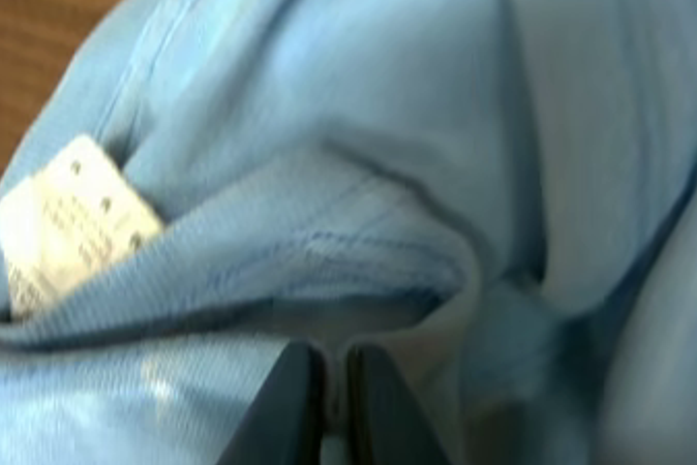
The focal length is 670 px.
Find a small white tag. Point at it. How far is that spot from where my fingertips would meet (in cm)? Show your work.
Where the fingertips would meet: at (331, 381), depth ≈ 9.5 cm
Small white tag: at (75, 220), depth ≈ 12.6 cm
Ahead = object depth - fingertip depth = 12.6 - 9.5 = 3.1 cm
Right of the fingertips ≈ -4.8 cm
Down from the fingertips ≈ -1.9 cm
Distance = sqrt(ahead^2 + right^2 + down^2) = sqrt(3.1^2 + (-4.8)^2 + (-1.9)^2) = 6.0 cm
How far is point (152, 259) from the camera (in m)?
0.117
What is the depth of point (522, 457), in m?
0.114
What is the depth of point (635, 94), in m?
0.098
